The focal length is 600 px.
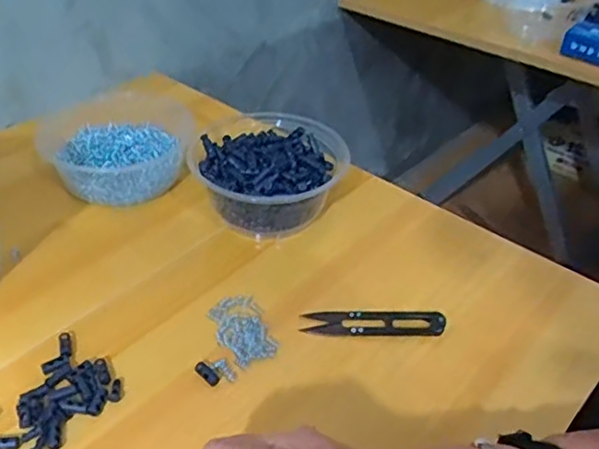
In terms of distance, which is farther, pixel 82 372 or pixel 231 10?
pixel 231 10

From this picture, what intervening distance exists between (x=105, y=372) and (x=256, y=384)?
10.0 centimetres

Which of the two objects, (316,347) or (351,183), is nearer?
(316,347)

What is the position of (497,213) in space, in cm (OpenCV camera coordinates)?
(38.1, -2.1, 121.9)

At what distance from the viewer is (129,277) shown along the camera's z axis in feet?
1.509

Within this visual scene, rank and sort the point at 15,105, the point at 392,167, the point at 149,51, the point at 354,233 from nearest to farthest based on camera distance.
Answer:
1. the point at 354,233
2. the point at 15,105
3. the point at 149,51
4. the point at 392,167

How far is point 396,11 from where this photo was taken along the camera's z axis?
2.661 feet

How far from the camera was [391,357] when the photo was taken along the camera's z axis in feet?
1.355

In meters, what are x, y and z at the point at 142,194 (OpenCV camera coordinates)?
(-0.138, -0.026, 0.520)

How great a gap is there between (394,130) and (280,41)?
1.184ft

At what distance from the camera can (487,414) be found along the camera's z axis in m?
0.390

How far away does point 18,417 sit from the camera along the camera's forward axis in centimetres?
35.6

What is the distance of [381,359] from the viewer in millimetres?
411

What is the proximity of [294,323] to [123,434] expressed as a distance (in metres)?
0.141

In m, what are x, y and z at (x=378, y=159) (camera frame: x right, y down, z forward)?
(0.144, -0.120, 1.144)

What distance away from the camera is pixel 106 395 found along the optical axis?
374 mm

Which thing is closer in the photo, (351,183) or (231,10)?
(351,183)

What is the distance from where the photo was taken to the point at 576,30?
0.708 metres

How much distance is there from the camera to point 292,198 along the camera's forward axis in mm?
463

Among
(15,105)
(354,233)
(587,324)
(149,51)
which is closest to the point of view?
(587,324)

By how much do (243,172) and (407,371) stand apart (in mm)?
195

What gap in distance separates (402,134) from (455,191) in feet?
0.557

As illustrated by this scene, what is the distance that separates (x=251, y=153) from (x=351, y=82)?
516 millimetres
